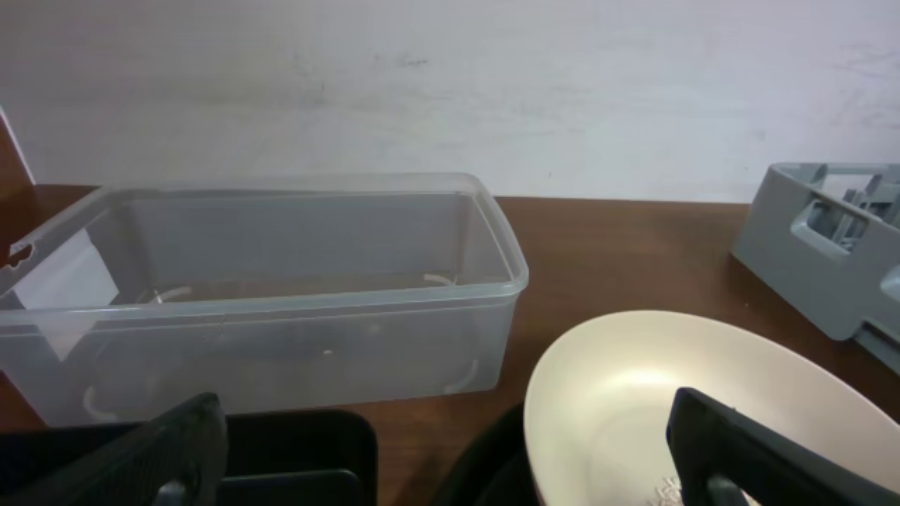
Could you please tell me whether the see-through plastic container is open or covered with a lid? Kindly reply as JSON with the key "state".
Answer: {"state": "open"}
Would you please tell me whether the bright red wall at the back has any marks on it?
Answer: The wall at the back is actually white rather than bright red, and it has some faint marks.
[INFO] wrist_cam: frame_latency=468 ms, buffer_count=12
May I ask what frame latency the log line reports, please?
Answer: 468 ms
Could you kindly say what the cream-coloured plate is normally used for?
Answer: Serving or eating food
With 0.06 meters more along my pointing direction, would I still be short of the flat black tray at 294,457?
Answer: Yes.
